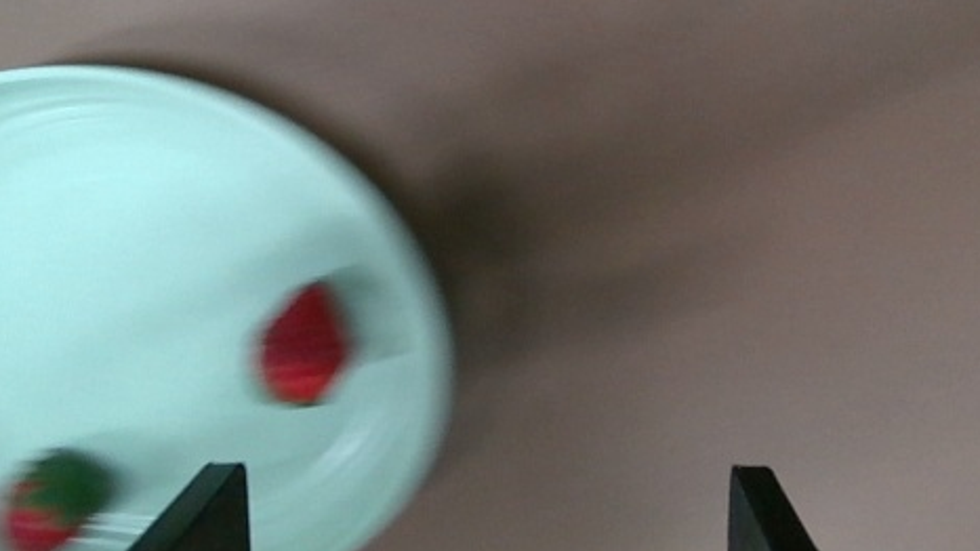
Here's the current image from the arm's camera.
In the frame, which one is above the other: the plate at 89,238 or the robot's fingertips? In the frame, the plate at 89,238 is above the robot's fingertips.
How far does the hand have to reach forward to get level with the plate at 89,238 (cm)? Around 9.7 cm to go.
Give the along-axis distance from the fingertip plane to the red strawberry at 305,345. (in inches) I'd say 3.7 in.
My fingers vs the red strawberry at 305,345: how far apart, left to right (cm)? It's 6.5 cm to the left.
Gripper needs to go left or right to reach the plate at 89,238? Pretty sure it's left.
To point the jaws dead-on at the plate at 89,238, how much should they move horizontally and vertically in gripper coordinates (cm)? The gripper should go 13.4 cm to the left and 3.4 cm up.
